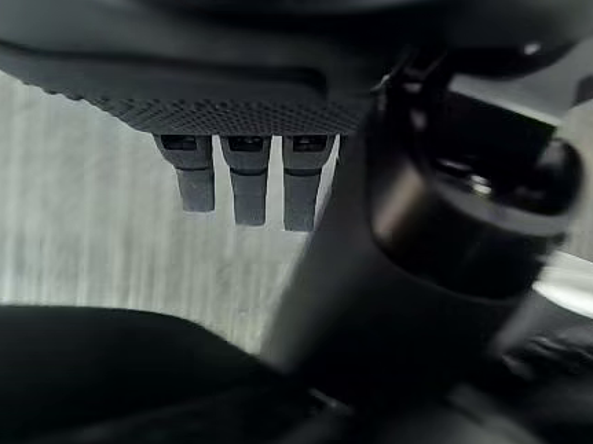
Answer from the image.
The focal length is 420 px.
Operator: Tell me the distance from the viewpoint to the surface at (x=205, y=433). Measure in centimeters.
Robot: 7.1 cm
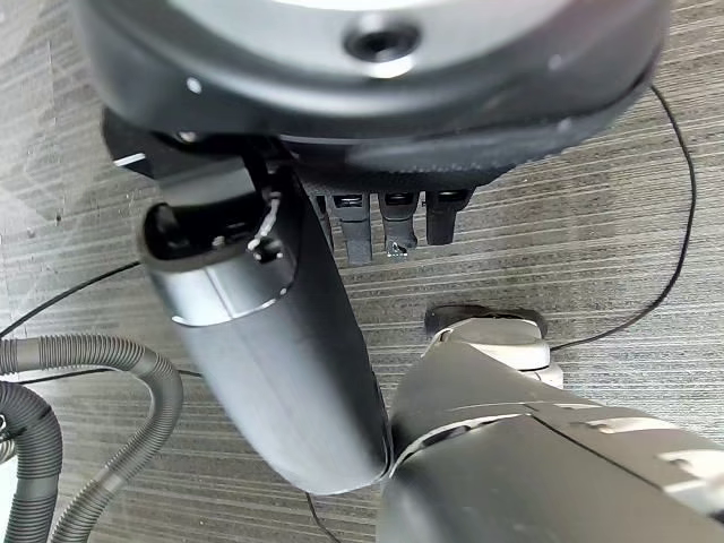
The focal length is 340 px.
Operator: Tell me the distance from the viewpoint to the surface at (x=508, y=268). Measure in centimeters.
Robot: 59.9 cm
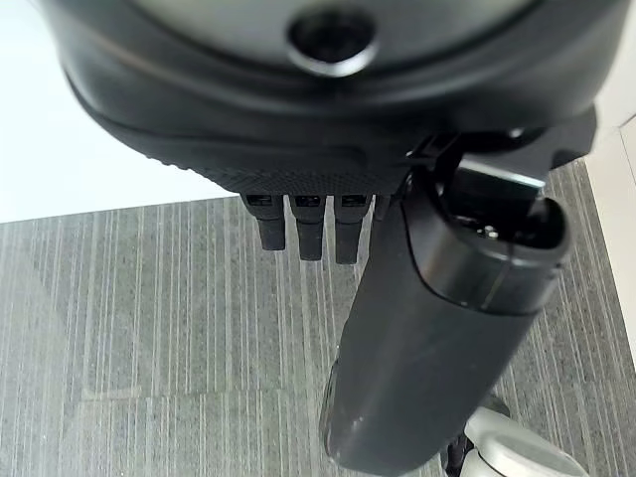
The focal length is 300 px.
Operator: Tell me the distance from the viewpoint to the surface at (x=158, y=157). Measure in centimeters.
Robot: 6.2 cm
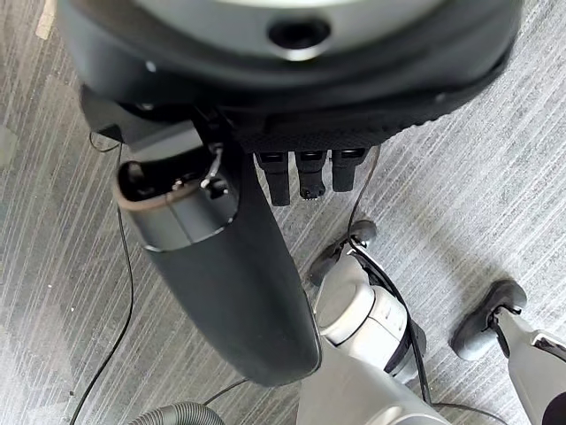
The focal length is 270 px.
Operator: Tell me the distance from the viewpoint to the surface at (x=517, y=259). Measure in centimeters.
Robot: 56.2 cm
